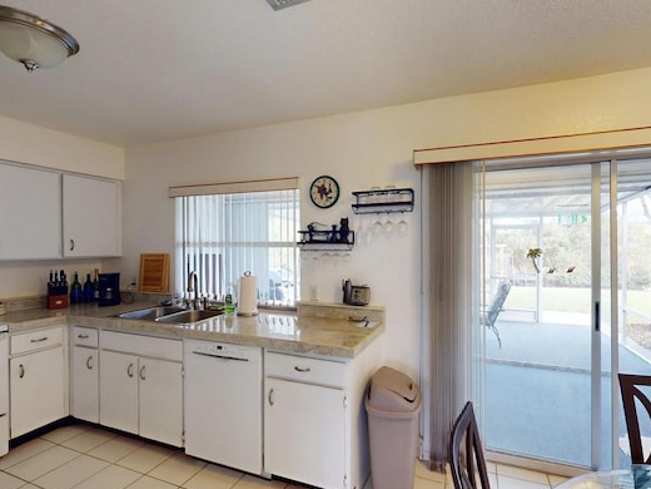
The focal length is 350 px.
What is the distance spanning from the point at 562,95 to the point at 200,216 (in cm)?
284

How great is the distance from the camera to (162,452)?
95.4 inches

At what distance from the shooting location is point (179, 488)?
2.05m

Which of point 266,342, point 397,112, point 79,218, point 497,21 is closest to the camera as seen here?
point 497,21

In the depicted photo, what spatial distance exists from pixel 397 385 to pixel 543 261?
1267mm

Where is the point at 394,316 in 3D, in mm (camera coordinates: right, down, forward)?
(489, 514, 2519)

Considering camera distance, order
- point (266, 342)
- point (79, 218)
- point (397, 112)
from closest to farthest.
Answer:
point (266, 342)
point (397, 112)
point (79, 218)

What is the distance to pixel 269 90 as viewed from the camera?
2.23 m

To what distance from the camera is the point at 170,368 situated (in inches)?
91.9

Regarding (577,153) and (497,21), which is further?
(577,153)

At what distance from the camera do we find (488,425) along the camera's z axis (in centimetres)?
244

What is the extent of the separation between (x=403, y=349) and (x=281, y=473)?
111cm

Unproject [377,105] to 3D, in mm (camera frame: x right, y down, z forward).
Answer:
(365, -988, 2525)

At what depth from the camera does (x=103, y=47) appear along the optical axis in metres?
1.70

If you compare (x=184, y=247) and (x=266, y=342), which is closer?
(x=266, y=342)

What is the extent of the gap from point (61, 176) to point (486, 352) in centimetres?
370

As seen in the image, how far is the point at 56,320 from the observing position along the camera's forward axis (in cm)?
260

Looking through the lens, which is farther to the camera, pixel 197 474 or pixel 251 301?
pixel 251 301

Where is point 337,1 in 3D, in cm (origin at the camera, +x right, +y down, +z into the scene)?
(5, -99, 144)

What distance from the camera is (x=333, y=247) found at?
8.65 ft

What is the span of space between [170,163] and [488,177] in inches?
108

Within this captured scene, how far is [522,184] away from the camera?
2.38 meters

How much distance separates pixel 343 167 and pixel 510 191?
115cm
